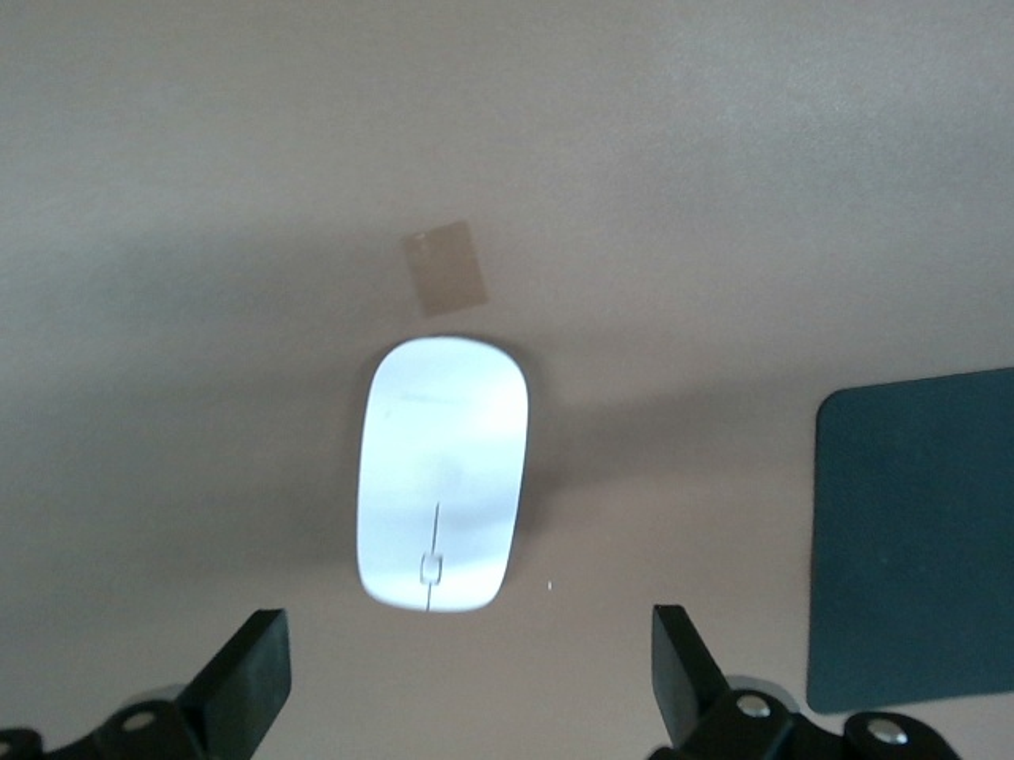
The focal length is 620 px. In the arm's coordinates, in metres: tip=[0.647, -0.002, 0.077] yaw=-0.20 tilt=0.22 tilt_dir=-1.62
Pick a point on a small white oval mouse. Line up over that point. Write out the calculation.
Small white oval mouse: at (446, 426)
Where the gripper would land: (477, 495)
Error right in the image ≈ -0.011 m
Error up in the image ≈ 0.027 m
Image right, in the arm's axes = (cos(yaw), sin(yaw)) = (cos(-0.20), sin(-0.20)) = (0.980, -0.199)
Image up, in the arm's axes = (-sin(yaw), cos(yaw)) = (0.199, 0.980)
Move = error right × image right + error up × image up = -0.011 × (0.980, -0.199) + 0.027 × (0.199, 0.980) = (-0.005, 0.029) m
Goal = tip + move = (0.647, -0.002) + (-0.005, 0.029) = (0.642, 0.027) m
Distance to move = √((-0.005)² + 0.029²) = 0.029 m
Lined up already (within 0.02 m)? 0.029 ≥ 0.02, so no
